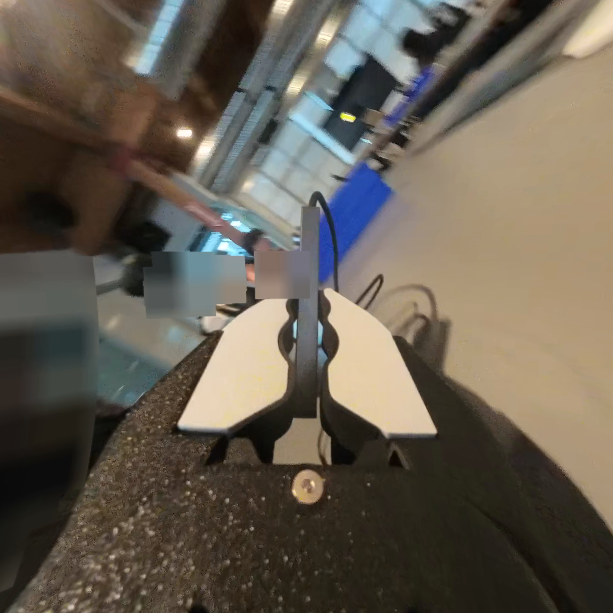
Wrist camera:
Find the distance between the bench at 497,232 and the spot at pixel 355,452. In m, please. -> 0.204 metres
Depth-wise, which is further back, the spot at pixel 355,452 or the flat grey hub at 308,331? -> The flat grey hub at 308,331
Would you say the bench at 497,232 or the spot at pixel 435,563 is farther from the camera? -> The bench at 497,232
Straight-line distance, the flat grey hub at 308,331 to the spot at pixel 525,262, in m? -> 0.143 metres
What's the camera depth reading for the spot at pixel 182,56, in m? -> 2.249 metres
For this image, is the camera closer to the spot at pixel 605,515 or not, when compared with the spot at pixel 4,236? (Y/N) -> Y
